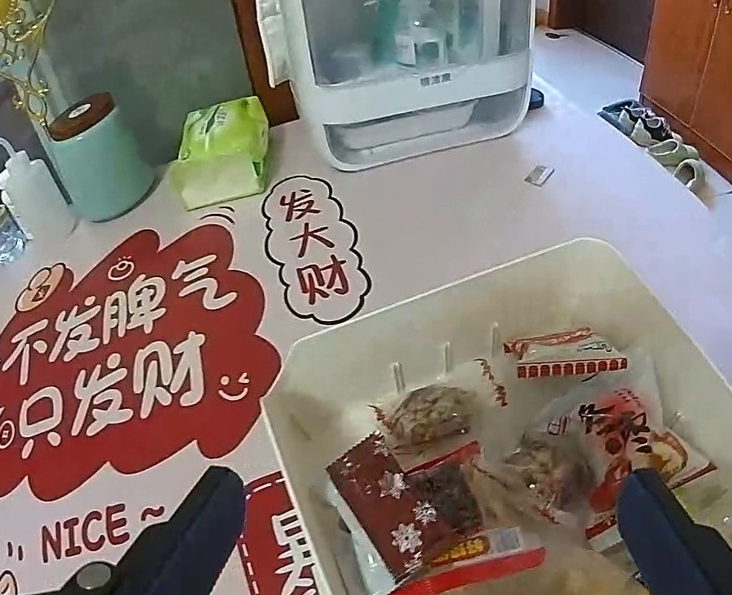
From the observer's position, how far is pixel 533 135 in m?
0.543

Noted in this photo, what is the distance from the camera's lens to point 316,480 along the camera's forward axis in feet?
0.861

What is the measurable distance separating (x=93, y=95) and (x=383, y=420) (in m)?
0.505

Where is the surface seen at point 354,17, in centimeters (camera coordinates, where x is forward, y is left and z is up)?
(41.0, 1.7, 25.8)

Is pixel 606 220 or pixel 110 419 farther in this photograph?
pixel 606 220

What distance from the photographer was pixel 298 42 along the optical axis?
1.346 feet

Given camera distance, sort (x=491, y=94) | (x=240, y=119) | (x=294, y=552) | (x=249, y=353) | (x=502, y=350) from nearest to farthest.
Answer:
(x=294, y=552) < (x=502, y=350) < (x=249, y=353) < (x=491, y=94) < (x=240, y=119)

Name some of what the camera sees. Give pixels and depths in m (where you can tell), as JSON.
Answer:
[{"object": "white covered cabinet", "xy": [413, 30], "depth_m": 0.434}, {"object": "red snowflake packet", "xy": [419, 503], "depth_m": 0.232}, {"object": "white bin", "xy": [428, 292]}, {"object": "green tissue pack", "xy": [221, 153], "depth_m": 0.488}, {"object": "mint canister", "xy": [96, 162], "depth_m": 0.494}]

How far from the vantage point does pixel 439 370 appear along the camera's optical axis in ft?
1.114

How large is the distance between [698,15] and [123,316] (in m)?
2.022

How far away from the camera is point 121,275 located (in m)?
0.478

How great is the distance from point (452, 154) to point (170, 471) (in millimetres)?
420

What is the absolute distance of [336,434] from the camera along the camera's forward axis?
32.4 centimetres

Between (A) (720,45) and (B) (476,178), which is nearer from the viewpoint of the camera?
(B) (476,178)

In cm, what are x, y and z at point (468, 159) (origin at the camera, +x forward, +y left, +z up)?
(52.1, -10.8, 15.1)

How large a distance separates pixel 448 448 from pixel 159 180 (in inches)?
19.73

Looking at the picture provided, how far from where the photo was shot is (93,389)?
38.6 cm

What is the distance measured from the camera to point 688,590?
6.3 cm
